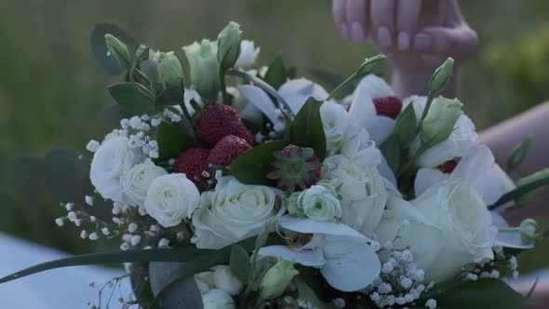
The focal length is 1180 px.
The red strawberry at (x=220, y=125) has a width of 0.025 metres.
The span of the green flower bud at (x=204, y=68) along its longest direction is 0.037 metres.
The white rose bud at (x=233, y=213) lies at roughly 0.694 metres from the camera.
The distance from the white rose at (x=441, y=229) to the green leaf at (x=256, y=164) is 0.120 metres.
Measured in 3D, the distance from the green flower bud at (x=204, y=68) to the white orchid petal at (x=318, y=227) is 0.156 metres.
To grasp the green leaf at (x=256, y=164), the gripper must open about 0.025 metres.
